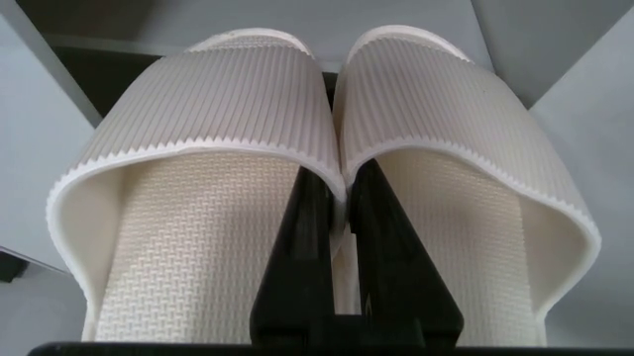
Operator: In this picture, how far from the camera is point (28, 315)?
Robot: 68.0 cm
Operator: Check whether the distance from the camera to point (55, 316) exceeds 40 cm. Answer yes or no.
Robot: yes
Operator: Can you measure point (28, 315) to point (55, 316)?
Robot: 5.8 cm
